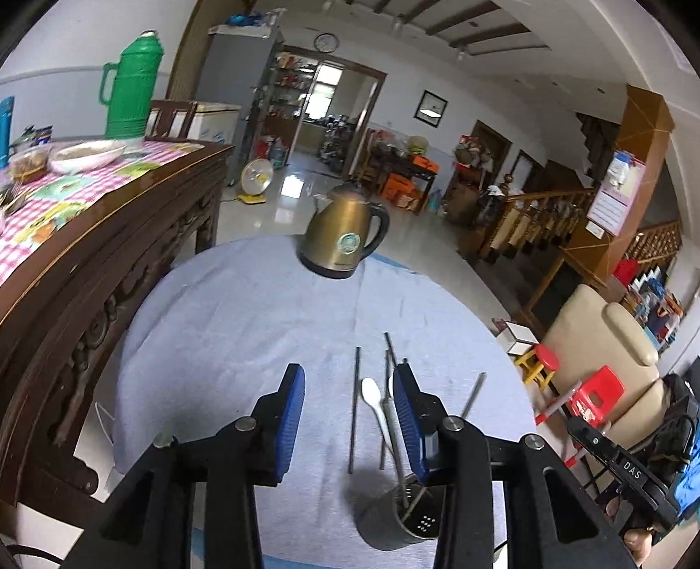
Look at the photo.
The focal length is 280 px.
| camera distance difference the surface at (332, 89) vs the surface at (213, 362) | 352.7 cm. |
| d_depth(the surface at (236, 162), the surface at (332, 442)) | 217.3 cm. |
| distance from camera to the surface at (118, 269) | 30.0 cm. |
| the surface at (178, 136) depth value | 96.7 cm. |
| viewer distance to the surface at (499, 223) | 293.6 cm. |
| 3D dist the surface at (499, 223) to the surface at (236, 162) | 301.2 cm. |
